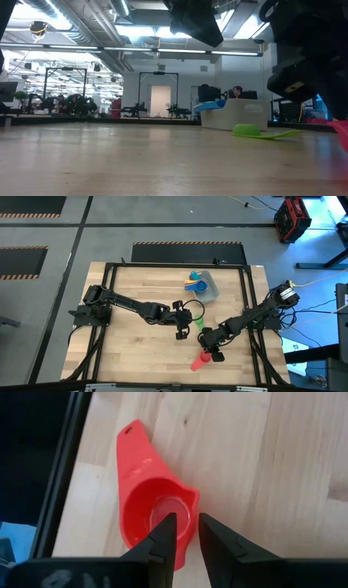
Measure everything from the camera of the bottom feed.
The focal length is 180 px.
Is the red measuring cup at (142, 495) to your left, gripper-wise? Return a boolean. True
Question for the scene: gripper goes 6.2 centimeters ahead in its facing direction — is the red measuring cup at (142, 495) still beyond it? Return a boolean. False
